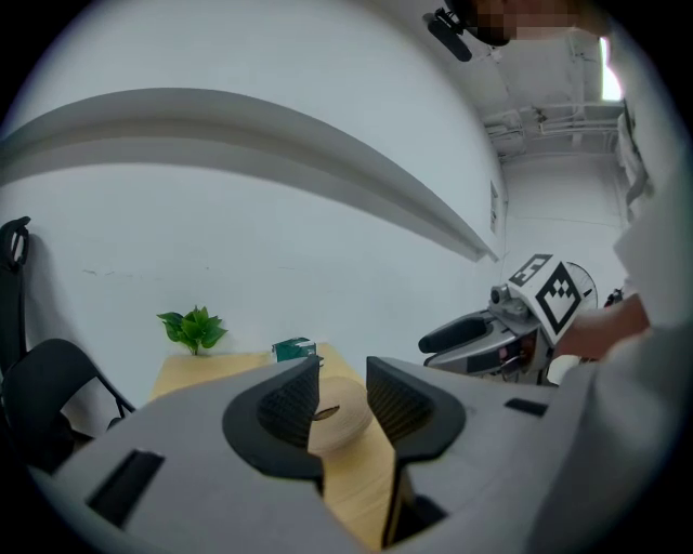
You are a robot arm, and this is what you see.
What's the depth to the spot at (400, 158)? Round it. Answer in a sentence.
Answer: Relative to the camera, the spot at (400, 158) sits at a depth of 54 cm.
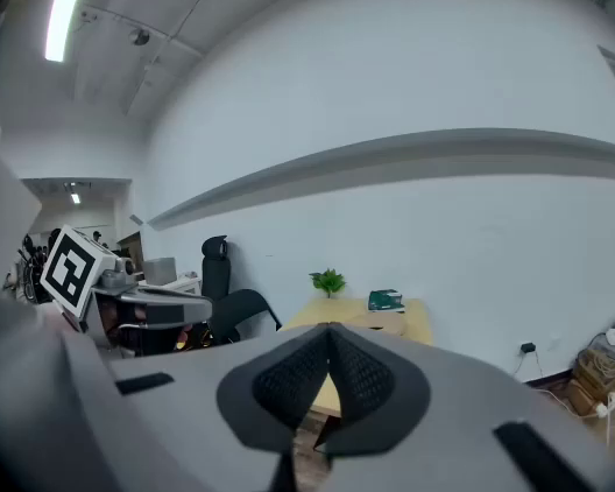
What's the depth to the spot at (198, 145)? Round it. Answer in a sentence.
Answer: Relative to the camera, the spot at (198, 145) sits at a depth of 127 cm.
